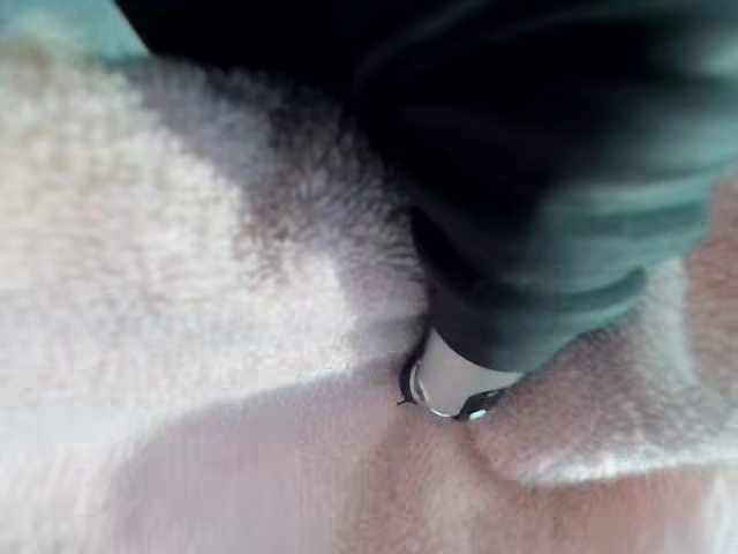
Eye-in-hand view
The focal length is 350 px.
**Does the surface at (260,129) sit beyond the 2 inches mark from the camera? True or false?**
true

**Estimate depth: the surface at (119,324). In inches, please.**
4.0 inches

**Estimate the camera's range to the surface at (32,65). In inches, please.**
2.9 inches

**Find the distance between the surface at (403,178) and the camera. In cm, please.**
8.1 centimetres

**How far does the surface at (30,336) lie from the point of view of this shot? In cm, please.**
9.8 centimetres

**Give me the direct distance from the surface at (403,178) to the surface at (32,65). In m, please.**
0.084 metres

